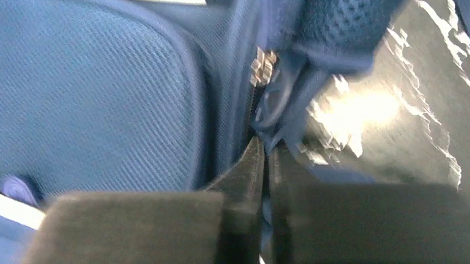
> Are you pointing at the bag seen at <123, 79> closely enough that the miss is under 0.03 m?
No.
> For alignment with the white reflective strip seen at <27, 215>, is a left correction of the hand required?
Yes.
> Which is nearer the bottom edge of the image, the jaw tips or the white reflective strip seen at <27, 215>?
The white reflective strip seen at <27, 215>.
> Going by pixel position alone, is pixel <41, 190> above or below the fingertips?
Below.
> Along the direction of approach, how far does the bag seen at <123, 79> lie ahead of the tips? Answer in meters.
Approximately 0.020 m.
